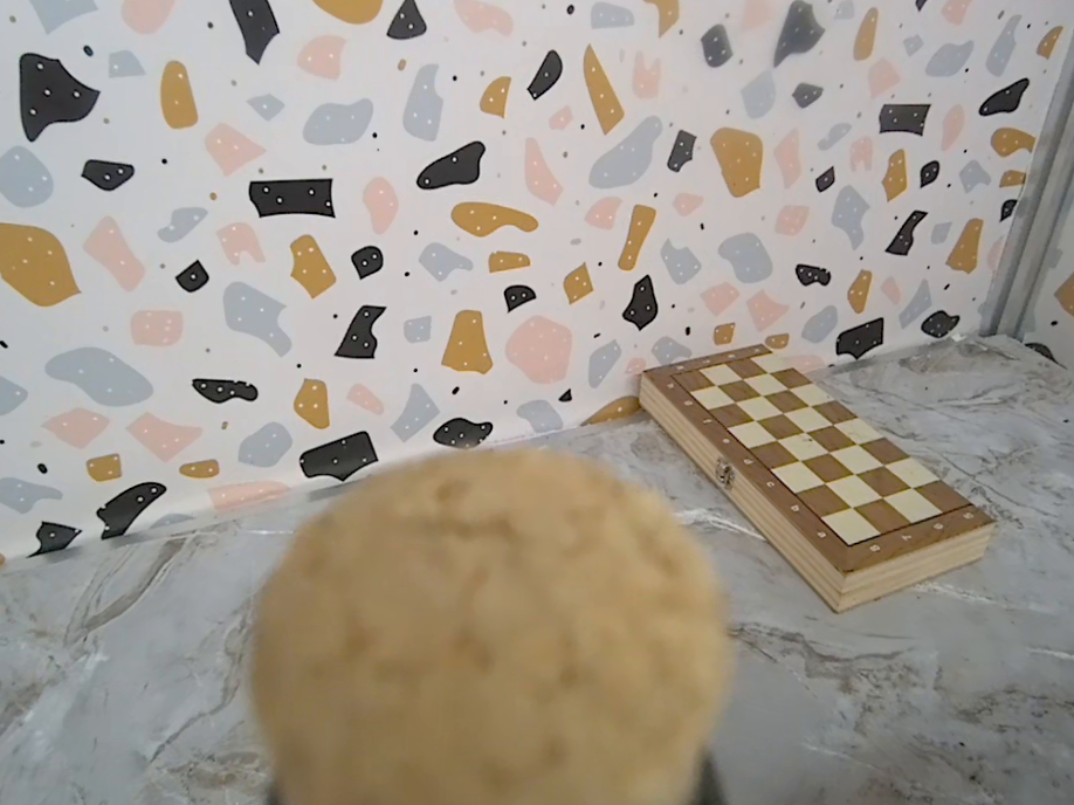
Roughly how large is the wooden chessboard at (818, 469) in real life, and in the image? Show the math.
Physical size ~ 23.3 cm
Opposite edges: (706, 357), (926, 577)
Size in the image = sqrt((926 - 706)**2 + (577 - 357)**2) = 311 px
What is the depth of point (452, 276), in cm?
57.5
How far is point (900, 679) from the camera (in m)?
0.443
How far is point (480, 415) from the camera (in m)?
0.639
